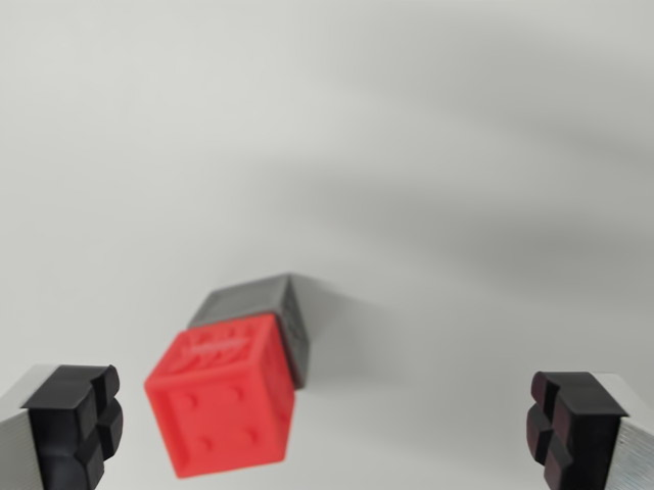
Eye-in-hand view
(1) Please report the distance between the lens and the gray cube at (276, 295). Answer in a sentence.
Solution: The distance from the camera to the gray cube at (276, 295) comes out to 11.7 inches.
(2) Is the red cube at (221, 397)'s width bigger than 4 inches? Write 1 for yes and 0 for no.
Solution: 0
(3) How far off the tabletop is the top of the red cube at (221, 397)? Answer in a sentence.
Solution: Measured up from the tabletop, the highest point of the red cube at (221, 397) is at 4.2 inches.
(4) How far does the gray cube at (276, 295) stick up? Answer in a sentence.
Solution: In this pose, the height of the gray cube at (276, 295) is 2.1 inches.
